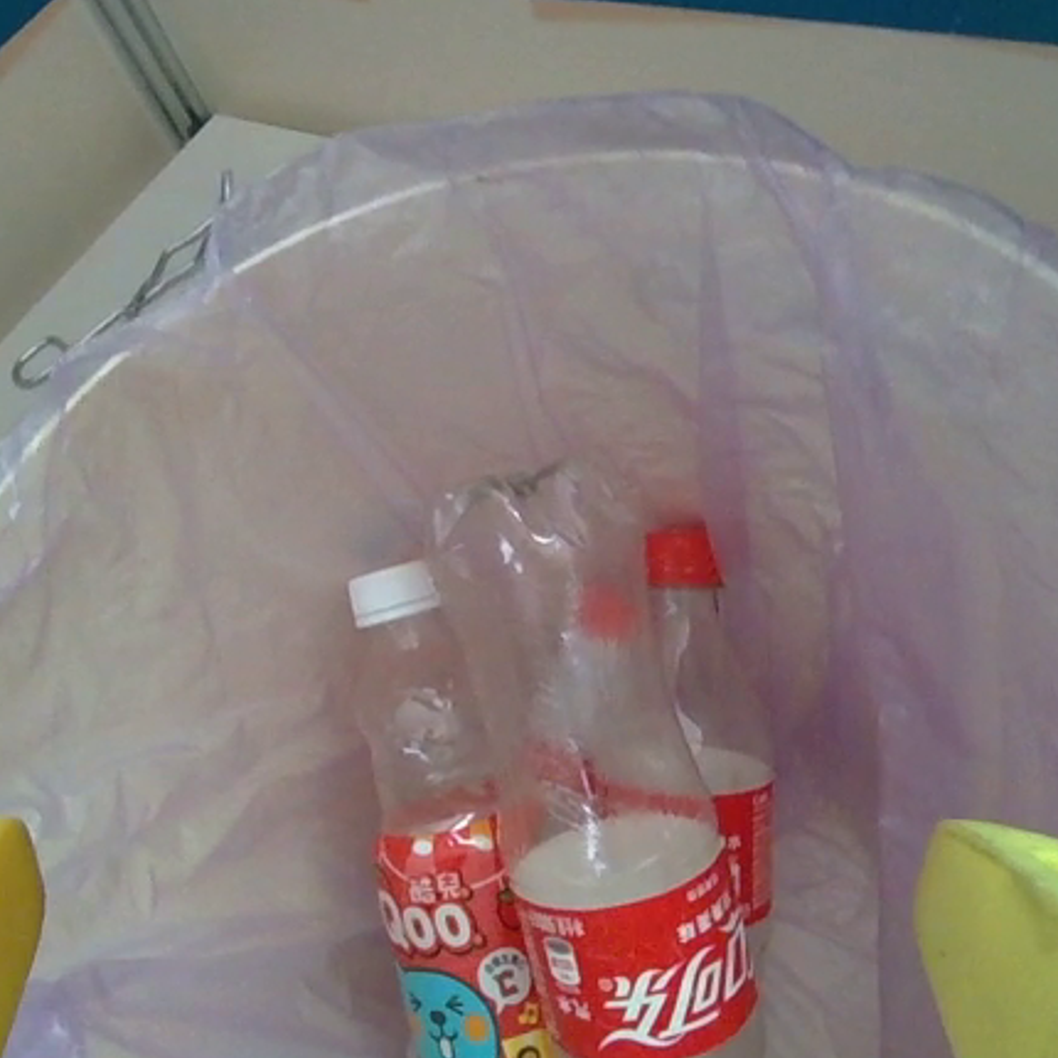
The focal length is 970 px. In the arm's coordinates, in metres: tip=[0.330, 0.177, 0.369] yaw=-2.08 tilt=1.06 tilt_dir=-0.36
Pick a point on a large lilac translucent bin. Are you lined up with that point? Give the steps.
Large lilac translucent bin: pixel (52, 500)
Going straight down, the gripper lands at: (659, 1047)
Error right in the picture ≈ -0.116 m
Error up in the picture ≈ 0.100 m
Picture right, in the arm's axes = (cos(yaw), sin(yaw)) = (cos(-2.08), sin(-2.08)) = (-0.487, -0.873)
Picture up, in the arm's axes = (-sin(yaw), cos(yaw)) = (0.873, -0.487)
Move = error right × picture right + error up × picture up = -0.116 × (-0.487, -0.873) + 0.100 × (0.873, -0.487) = (0.144, 0.053) m
New position = tip + move = (0.330, 0.177) + (0.144, 0.053) = (0.474, 0.230) m
Length of the move = √(0.144² + 0.053²) = 0.153 m
Lined up (within 0.02 m)? 0.153 ≥ 0.02, so no
